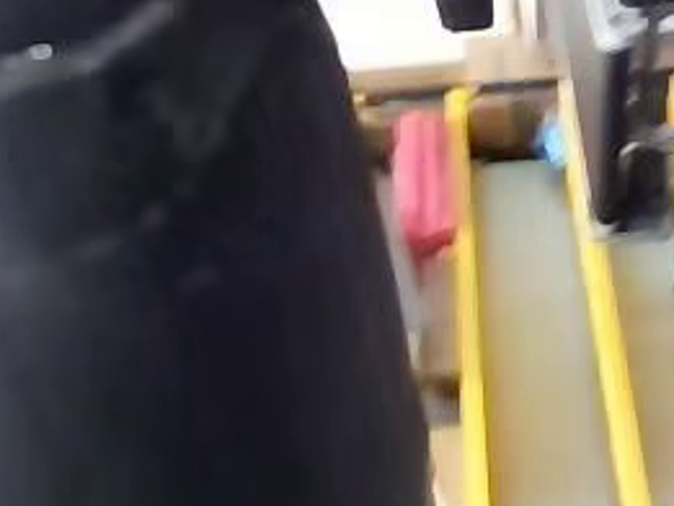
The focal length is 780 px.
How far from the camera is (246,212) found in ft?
0.186

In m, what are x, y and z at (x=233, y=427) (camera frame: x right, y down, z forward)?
(-0.007, 0.012, 0.060)

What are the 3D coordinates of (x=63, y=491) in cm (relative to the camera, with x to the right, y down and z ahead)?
(-1.8, 1.6, 5.9)

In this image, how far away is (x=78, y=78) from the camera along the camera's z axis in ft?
0.163

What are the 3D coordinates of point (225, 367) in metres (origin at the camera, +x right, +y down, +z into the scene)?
(-0.008, 0.008, 0.059)

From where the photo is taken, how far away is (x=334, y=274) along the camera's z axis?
0.062 meters

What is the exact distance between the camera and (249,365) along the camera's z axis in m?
0.059

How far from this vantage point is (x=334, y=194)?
0.061 meters

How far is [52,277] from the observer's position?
52 mm

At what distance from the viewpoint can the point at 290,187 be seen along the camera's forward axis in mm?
58

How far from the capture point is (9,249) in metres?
0.051

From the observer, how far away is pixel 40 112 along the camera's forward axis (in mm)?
49
